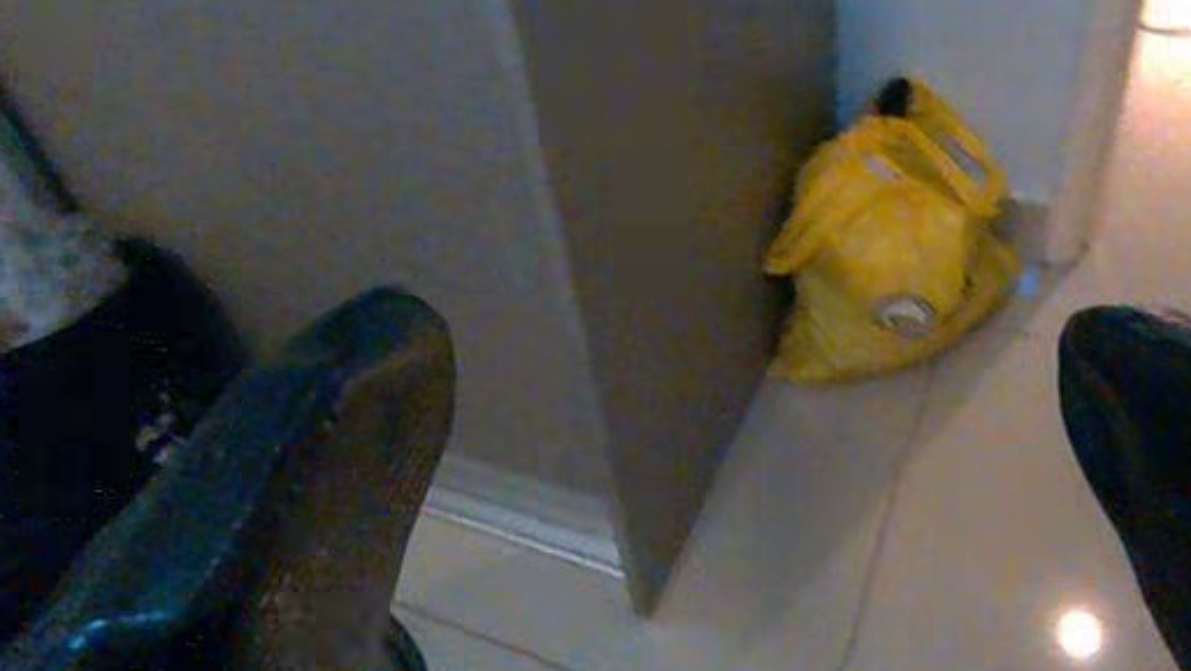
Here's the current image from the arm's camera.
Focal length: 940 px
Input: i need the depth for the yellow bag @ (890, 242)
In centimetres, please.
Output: approx. 90.7 centimetres
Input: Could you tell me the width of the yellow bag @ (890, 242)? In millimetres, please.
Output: approx. 277 millimetres
